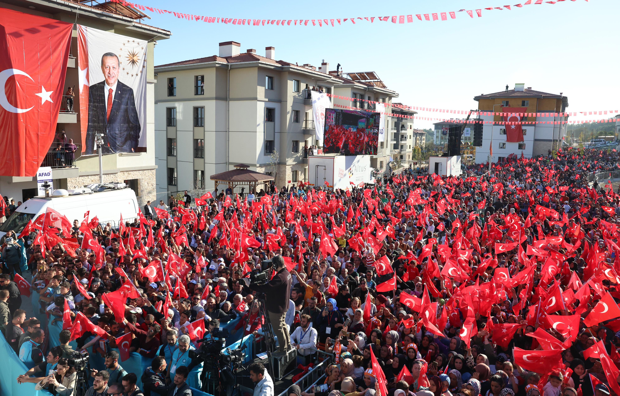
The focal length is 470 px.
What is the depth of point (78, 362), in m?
5.738
